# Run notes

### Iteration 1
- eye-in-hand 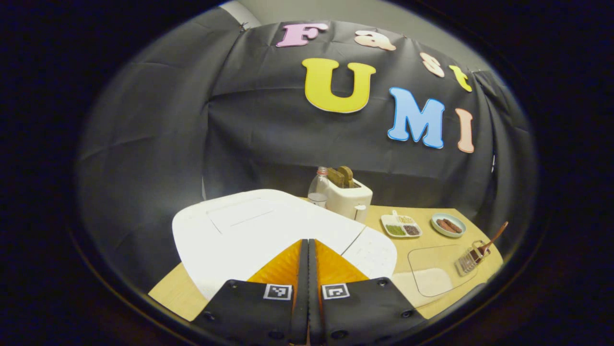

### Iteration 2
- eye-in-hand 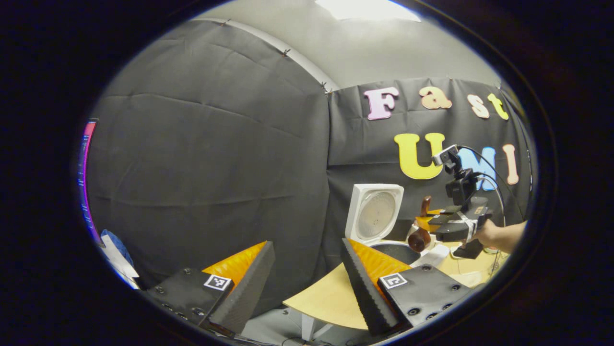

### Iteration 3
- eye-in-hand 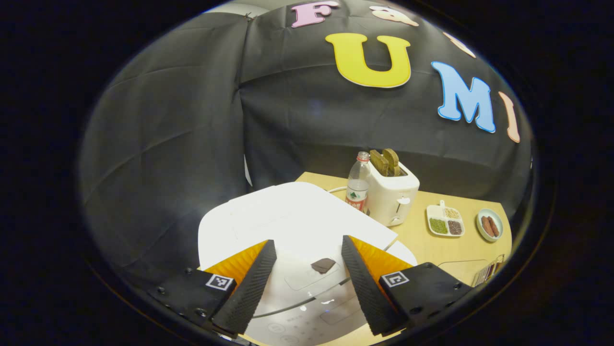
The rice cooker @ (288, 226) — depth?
That's 21.5 centimetres.

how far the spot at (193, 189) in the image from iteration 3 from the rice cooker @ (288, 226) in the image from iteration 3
My estimate is 64.7 centimetres.

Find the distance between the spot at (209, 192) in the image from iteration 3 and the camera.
Its depth is about 68.2 centimetres.

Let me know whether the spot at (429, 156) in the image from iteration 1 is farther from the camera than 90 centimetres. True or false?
False.

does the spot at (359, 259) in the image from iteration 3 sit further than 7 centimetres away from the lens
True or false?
True.

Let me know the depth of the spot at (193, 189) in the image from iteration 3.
59.0 centimetres from the camera.

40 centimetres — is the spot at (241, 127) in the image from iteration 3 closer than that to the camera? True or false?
False.

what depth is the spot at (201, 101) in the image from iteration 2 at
Looks like 40.2 centimetres.

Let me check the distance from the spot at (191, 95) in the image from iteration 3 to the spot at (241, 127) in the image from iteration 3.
Approximately 37.7 centimetres.

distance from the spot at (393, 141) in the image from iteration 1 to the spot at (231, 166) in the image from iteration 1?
It's about 81.5 centimetres.

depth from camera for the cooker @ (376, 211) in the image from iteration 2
53.6 centimetres or so.

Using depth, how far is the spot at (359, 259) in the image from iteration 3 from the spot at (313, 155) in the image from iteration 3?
Around 63.2 centimetres.

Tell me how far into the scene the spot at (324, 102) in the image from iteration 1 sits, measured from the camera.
It's 60.4 centimetres away.

